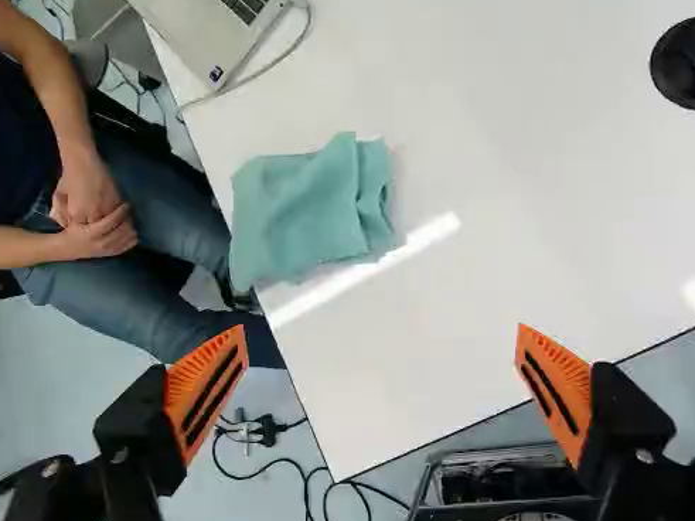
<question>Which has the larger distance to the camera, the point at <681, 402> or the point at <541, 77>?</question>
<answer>point at <681, 402></answer>
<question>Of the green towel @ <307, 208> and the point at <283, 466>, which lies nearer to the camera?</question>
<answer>green towel @ <307, 208></answer>
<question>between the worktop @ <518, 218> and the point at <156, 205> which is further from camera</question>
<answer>point at <156, 205></answer>
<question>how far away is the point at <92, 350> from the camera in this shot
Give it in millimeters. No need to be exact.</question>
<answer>1716</answer>
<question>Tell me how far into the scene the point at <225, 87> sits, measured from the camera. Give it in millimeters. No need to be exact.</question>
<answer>457</answer>
